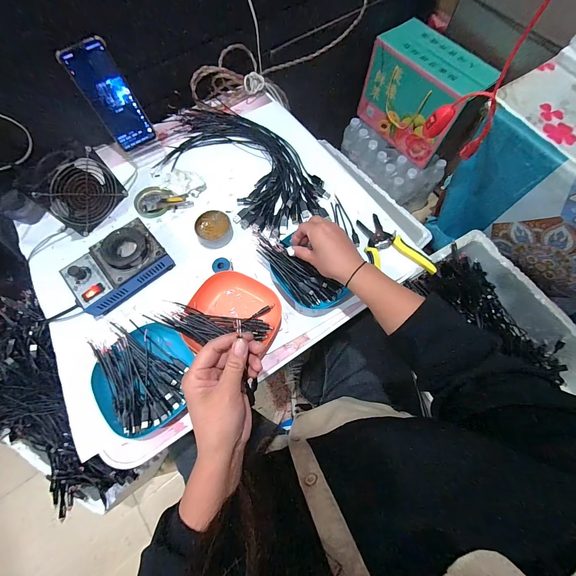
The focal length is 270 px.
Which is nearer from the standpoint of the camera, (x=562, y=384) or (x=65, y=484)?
(x=65, y=484)

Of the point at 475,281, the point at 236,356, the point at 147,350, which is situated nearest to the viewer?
the point at 236,356

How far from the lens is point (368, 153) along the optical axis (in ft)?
3.162

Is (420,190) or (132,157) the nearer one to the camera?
(132,157)

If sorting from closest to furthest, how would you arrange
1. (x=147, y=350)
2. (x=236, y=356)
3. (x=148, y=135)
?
1. (x=236, y=356)
2. (x=147, y=350)
3. (x=148, y=135)

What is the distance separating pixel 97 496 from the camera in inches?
23.56

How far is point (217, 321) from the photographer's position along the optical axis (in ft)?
1.411

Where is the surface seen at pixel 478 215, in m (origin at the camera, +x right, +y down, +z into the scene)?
(0.509, -0.194, 0.731)

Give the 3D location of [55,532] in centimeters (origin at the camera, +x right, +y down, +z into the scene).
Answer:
(-84.0, 88.6, 99.2)

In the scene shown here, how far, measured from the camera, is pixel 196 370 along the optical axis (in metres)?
0.285

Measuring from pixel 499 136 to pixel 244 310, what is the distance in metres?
0.656

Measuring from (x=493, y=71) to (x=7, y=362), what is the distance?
1383 mm

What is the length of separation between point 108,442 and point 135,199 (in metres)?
0.420

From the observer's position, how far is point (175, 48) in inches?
21.73

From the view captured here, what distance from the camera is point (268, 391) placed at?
0.875 m

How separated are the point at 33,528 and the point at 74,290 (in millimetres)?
1149

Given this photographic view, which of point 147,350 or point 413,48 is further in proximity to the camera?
point 413,48

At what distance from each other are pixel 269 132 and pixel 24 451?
0.913 metres

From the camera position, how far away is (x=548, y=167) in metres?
0.545

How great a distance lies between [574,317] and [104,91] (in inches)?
45.25

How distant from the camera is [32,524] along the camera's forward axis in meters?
0.965

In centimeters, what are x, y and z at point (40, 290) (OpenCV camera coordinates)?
(-42.9, 0.5, 47.4)

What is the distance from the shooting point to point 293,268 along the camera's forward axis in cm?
44.9
